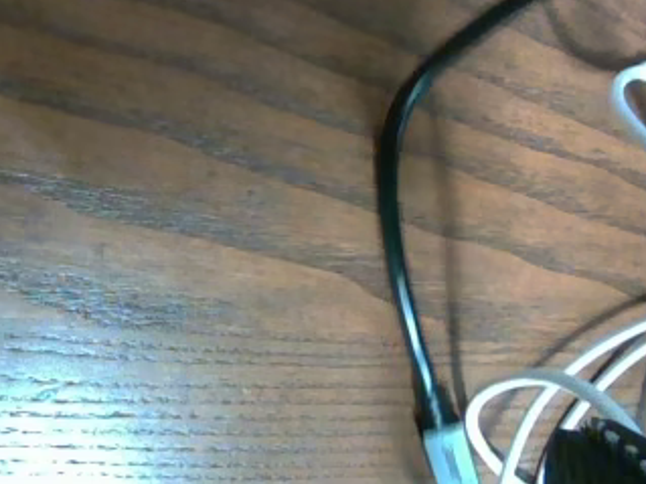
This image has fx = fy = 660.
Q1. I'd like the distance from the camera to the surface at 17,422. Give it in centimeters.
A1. Approximately 11.8 cm

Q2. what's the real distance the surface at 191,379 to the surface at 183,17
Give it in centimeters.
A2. Approximately 7.0 cm

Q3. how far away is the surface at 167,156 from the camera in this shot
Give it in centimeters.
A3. Approximately 11.9 cm

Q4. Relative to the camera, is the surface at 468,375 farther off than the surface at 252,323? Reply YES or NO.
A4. YES

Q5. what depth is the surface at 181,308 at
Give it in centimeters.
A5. Approximately 12.8 cm

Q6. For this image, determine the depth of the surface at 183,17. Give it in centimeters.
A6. Approximately 11.3 cm

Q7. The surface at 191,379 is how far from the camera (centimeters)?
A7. Approximately 13.3 cm

